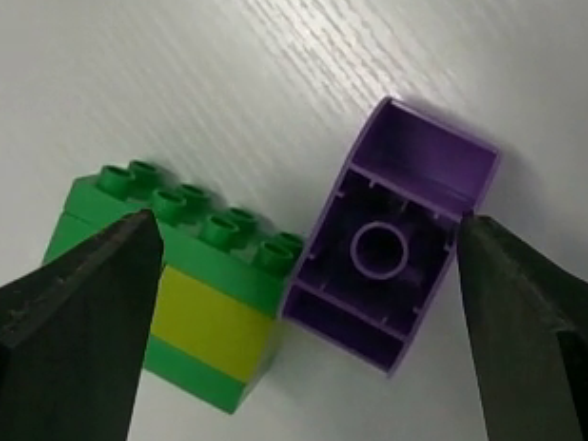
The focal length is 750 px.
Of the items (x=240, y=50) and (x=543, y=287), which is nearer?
(x=543, y=287)

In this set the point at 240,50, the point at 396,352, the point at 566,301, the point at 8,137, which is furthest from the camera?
the point at 8,137

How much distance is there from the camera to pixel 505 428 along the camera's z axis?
11.7 centimetres

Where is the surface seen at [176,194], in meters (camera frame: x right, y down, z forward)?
(-0.032, -0.007, 0.204)

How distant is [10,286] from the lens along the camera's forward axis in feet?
0.364

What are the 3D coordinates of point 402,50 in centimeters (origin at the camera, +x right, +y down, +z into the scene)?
(3.0, -4.7, 20.1)

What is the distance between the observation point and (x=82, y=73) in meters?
0.226

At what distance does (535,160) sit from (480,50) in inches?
1.31

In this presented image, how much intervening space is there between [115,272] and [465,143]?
0.108 m

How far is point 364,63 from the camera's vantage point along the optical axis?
0.204m

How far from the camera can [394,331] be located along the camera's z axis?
0.187m

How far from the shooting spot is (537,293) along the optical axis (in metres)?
0.101

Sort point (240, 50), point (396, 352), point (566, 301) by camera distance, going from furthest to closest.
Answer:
point (240, 50) > point (396, 352) > point (566, 301)

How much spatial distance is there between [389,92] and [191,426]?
0.386 feet

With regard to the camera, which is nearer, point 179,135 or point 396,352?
point 396,352

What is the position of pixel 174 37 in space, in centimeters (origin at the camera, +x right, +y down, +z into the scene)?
(-3.5, -5.4, 21.7)

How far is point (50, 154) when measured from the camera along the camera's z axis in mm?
233

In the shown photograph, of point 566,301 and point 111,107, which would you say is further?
point 111,107

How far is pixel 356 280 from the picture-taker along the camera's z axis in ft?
0.631

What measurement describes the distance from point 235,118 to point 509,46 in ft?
0.262

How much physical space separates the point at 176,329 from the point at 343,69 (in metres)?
0.083

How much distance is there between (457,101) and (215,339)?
0.089 meters

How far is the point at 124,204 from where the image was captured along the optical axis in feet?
0.645
